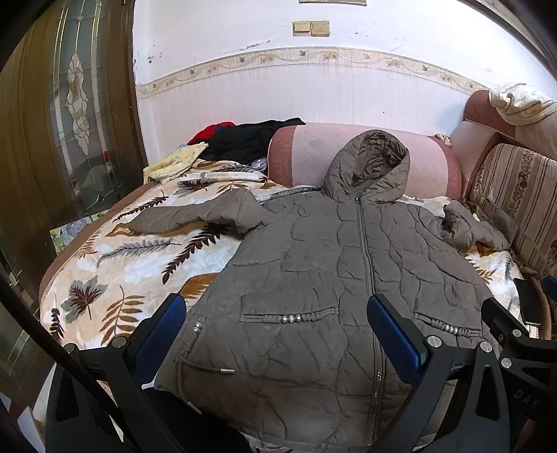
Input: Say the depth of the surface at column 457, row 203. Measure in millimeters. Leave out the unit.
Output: 450
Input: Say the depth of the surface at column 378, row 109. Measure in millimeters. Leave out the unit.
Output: 801
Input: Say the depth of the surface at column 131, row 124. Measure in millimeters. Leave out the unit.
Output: 947
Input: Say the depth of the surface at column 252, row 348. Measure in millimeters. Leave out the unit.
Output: 239
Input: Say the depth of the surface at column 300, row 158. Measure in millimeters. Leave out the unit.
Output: 741
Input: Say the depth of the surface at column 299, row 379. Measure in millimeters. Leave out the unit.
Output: 202
